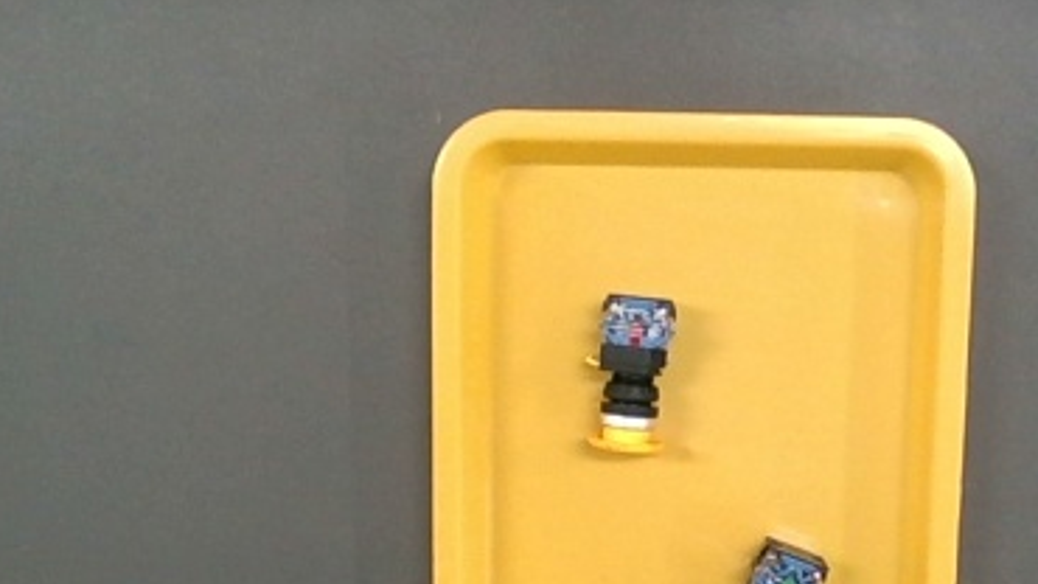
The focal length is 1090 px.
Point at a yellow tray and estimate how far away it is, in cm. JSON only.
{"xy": [806, 240], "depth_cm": 55.5}
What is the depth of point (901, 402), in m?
0.562
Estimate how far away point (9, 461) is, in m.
0.592
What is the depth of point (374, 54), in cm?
55.9
